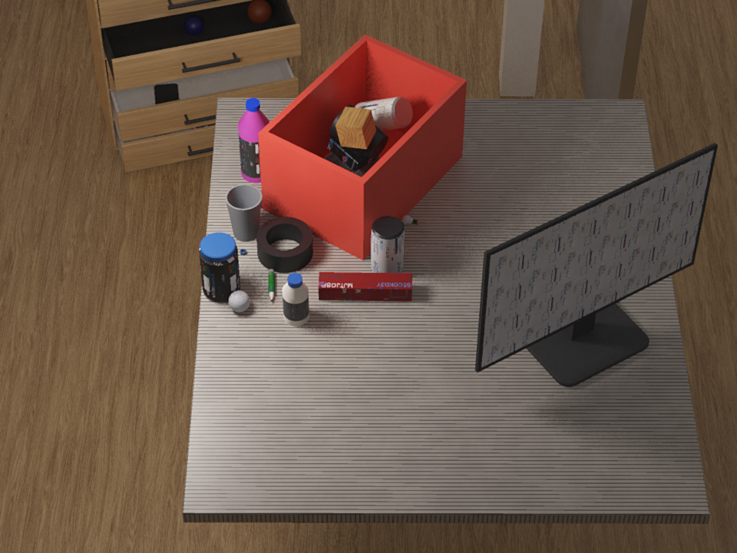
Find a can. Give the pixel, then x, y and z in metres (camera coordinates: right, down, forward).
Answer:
[389, 112], at (0.044, -0.345, 3.756)

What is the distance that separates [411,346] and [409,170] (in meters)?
0.39

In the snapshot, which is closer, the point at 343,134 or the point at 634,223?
the point at 634,223

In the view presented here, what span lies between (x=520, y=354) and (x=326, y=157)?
2.134 feet

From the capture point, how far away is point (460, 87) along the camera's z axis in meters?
3.72

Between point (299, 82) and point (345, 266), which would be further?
point (299, 82)

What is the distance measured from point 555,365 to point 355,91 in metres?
0.81

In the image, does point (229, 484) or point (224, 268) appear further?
point (224, 268)

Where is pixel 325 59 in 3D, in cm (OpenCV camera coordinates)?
(-13.0, -64.9, 533.3)

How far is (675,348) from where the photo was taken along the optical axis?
11.566 ft

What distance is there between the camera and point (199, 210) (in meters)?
4.90

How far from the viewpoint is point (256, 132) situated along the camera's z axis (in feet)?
12.24

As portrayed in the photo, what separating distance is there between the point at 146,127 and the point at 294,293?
1.54m

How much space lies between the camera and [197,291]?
15.402 feet

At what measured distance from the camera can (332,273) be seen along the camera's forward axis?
11.834 ft

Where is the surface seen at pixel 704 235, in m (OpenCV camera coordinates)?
(0.913, -0.112, 4.844)

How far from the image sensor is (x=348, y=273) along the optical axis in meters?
3.61

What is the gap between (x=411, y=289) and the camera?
11.744ft
